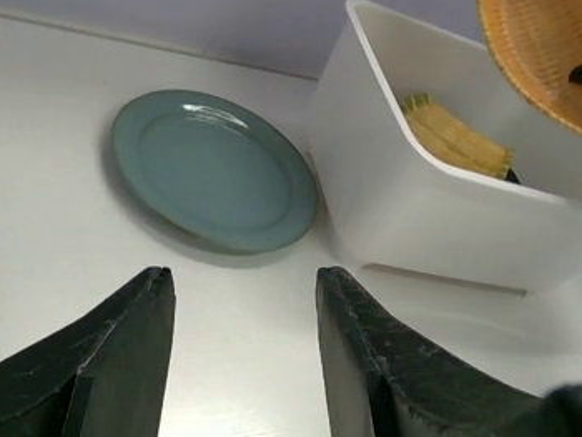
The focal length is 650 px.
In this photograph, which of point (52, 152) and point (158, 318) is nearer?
point (158, 318)

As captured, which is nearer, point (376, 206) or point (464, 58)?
point (376, 206)

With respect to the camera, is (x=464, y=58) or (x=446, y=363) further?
(x=464, y=58)

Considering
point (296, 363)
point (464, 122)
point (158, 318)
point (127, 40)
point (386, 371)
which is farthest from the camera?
point (464, 122)

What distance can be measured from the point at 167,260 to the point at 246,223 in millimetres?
97

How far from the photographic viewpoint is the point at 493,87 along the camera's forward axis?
0.819 metres

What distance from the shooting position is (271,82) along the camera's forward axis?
83.8cm

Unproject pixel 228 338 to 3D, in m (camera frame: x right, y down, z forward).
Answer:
(-0.051, 0.097, 0.531)

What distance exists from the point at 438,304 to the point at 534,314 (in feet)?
0.478

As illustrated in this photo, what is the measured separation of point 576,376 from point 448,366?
70.3cm

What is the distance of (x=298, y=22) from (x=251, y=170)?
0.265m

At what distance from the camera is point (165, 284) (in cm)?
13.9

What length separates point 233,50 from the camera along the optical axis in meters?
0.840

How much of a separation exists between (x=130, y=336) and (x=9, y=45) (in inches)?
24.89

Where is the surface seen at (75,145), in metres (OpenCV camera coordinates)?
(-0.200, -0.068, 0.594)

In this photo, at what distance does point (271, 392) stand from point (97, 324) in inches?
16.79

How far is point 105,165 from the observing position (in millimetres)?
596

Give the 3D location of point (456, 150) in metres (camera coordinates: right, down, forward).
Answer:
(0.189, -0.078, 0.749)

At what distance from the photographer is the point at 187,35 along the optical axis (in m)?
0.799

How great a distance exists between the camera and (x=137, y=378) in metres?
0.108

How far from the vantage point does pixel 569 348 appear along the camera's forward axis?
29.24 inches

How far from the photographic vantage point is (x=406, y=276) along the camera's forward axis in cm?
69.0

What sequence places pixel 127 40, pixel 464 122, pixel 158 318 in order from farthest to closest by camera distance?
pixel 464 122 > pixel 127 40 > pixel 158 318
